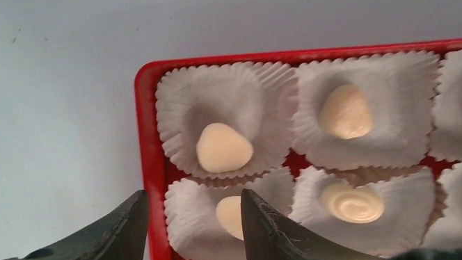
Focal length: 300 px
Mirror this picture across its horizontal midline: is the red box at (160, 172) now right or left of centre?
left
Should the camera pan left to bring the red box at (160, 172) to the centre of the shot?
yes
